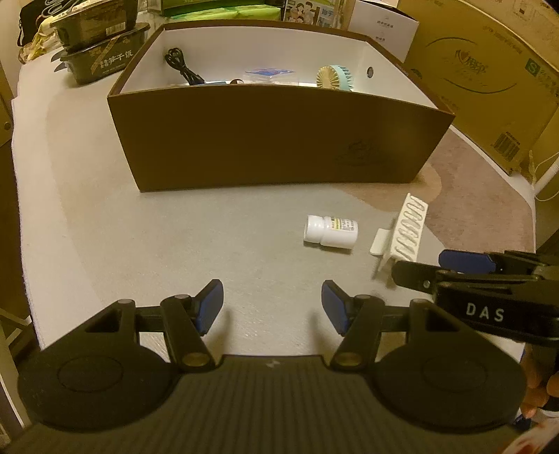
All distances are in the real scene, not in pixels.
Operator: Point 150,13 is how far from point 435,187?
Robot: About 67.9 centimeters apart.
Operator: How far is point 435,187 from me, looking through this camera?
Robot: 32.5 centimeters or so.
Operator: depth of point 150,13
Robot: Looks like 40.5 centimeters.
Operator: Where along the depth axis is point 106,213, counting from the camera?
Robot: Approximately 23.8 centimeters.
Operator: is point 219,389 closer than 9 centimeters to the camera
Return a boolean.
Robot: True
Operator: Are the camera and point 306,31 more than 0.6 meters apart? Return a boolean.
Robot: False
